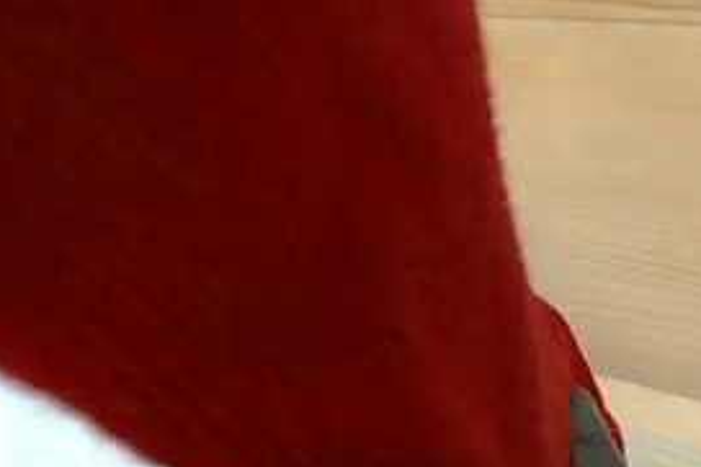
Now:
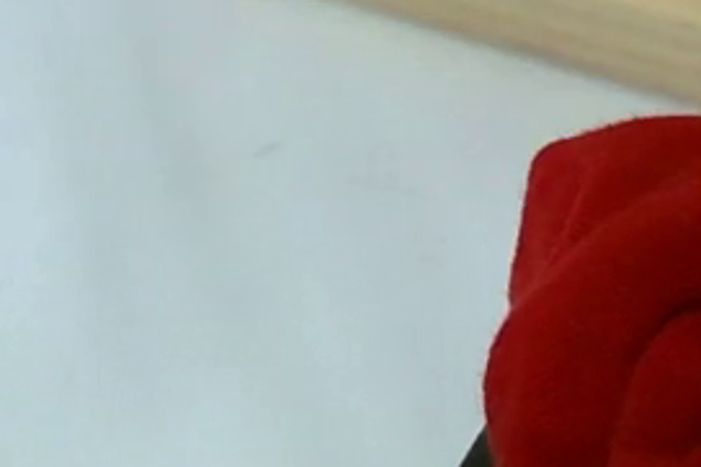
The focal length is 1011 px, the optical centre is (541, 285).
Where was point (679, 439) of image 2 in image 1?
moved
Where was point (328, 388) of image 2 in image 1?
out of view
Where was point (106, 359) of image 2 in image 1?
out of view
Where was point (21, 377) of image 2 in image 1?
out of view
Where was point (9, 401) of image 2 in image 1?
out of view
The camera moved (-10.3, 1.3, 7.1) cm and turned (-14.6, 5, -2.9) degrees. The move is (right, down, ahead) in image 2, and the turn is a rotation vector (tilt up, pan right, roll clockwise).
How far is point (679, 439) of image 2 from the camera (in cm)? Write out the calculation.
Match in image 1: it moved, so can't triangulate
Estimated depth ≈ 8.4 cm
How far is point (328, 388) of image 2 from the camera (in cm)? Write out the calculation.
Match in image 1: out of view, so can't triangulate
Estimated depth ≈ 34.0 cm
